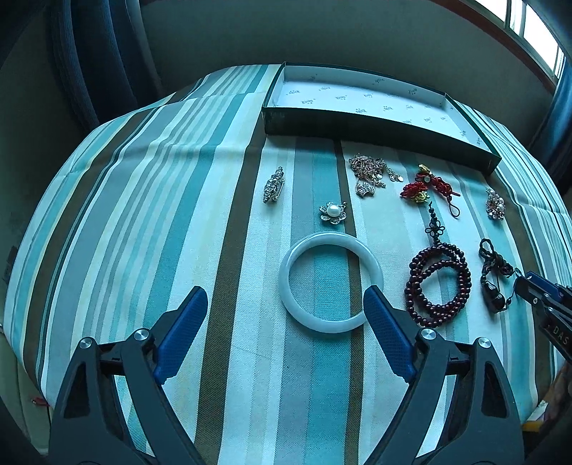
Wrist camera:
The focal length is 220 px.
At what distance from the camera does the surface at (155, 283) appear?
About 13.9 cm
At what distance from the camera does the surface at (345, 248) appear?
About 15.5 cm
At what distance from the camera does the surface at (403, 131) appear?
About 19.9 cm
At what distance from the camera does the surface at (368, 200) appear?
About 17.9 cm
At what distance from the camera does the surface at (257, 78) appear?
About 39.0 cm
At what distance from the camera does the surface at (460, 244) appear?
About 15.4 cm
